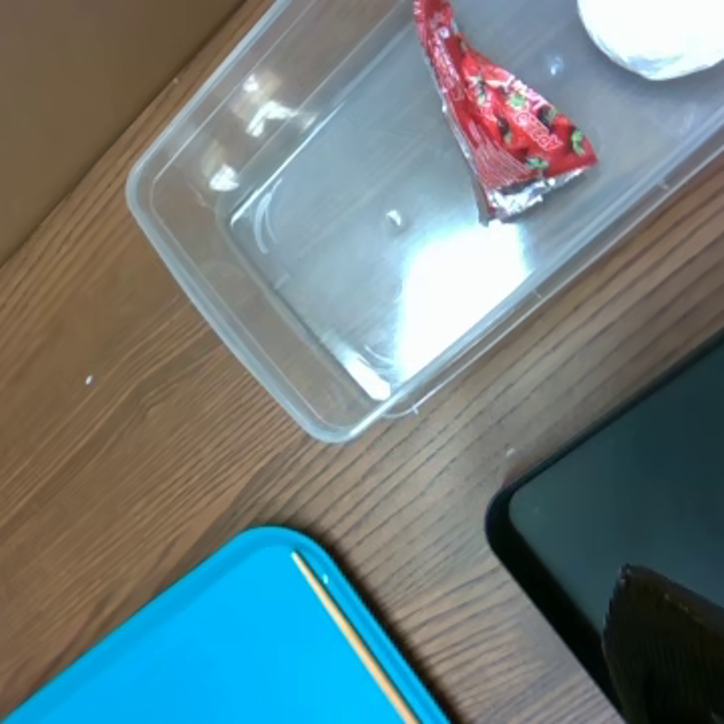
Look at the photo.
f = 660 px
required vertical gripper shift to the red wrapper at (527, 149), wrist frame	3 cm up
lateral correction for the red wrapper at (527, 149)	13 cm to the right
